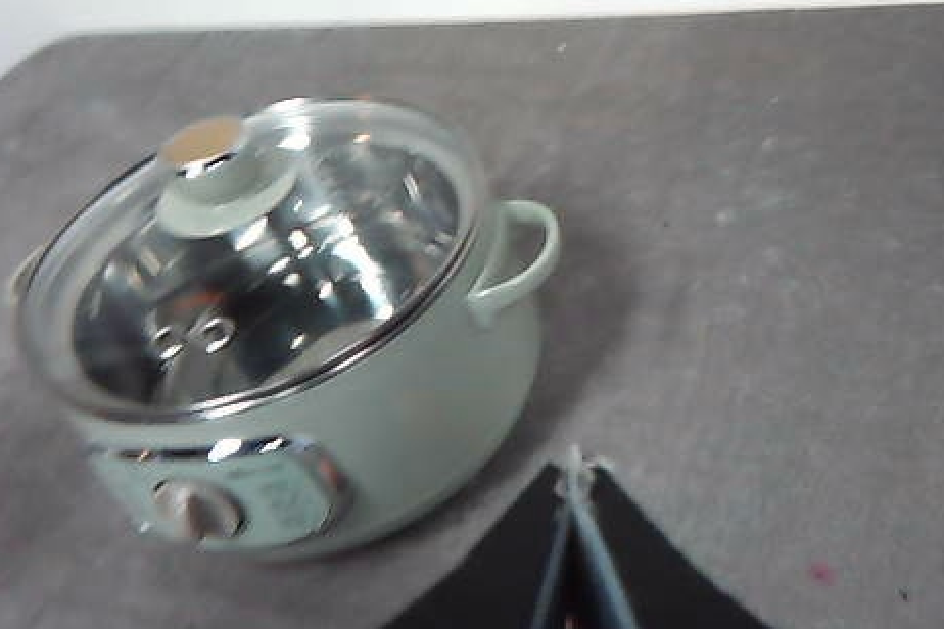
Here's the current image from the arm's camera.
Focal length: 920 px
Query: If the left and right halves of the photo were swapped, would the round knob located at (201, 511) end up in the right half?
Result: yes
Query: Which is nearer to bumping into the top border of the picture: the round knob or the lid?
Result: the lid
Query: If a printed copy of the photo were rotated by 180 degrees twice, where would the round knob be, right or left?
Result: left
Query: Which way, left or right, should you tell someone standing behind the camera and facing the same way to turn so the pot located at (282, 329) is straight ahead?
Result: left
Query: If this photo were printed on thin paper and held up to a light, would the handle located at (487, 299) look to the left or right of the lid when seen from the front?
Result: right
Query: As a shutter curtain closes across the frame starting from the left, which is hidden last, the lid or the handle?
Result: the handle
